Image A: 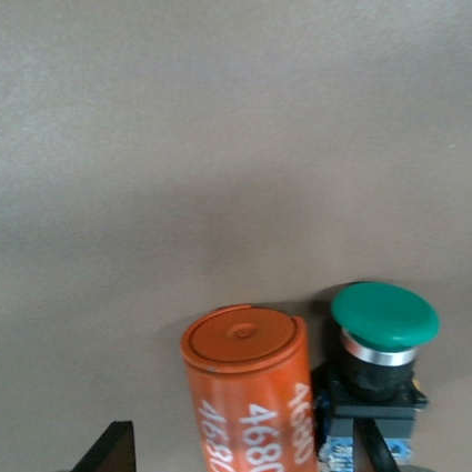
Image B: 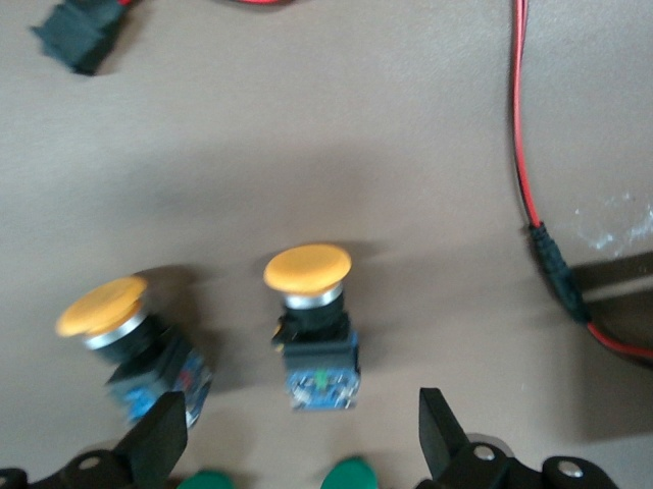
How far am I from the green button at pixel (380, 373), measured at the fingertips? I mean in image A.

Around 2.2 in, I'd say.

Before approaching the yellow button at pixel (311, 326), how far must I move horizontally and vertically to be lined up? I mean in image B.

Needs 0.1 in to the right and 1.0 in up to point at the yellow button at pixel (311, 326).

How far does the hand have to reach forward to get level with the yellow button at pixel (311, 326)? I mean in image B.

0.9 in in the pointing direction.

